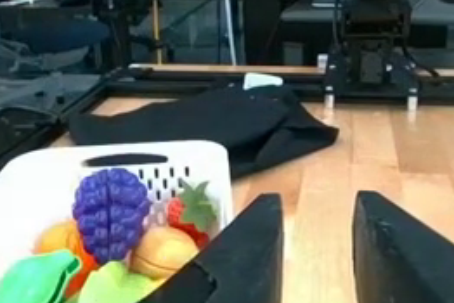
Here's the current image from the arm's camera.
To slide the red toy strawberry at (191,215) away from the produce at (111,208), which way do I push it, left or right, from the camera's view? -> right
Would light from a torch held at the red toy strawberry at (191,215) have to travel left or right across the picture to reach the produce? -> left
